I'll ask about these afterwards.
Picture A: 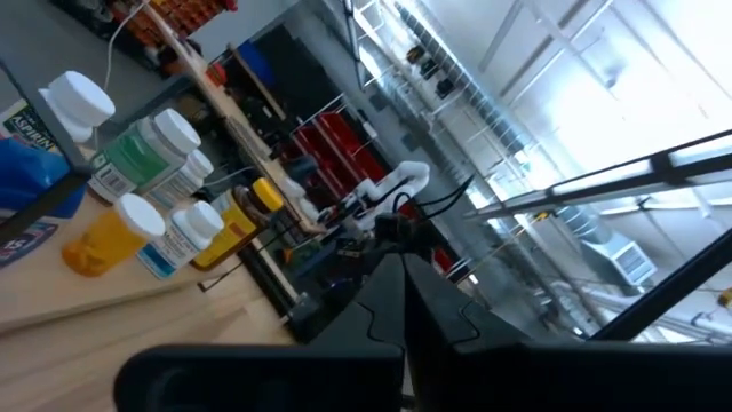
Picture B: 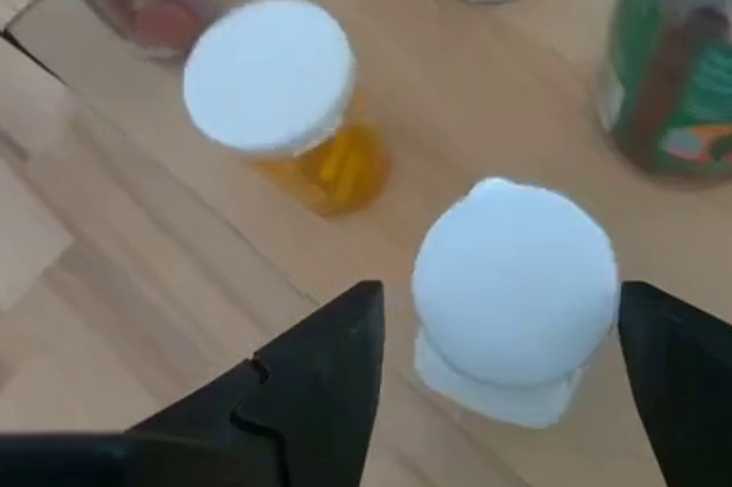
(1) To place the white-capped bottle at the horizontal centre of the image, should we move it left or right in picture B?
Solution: Left.
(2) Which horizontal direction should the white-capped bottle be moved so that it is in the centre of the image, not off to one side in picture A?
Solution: Right.
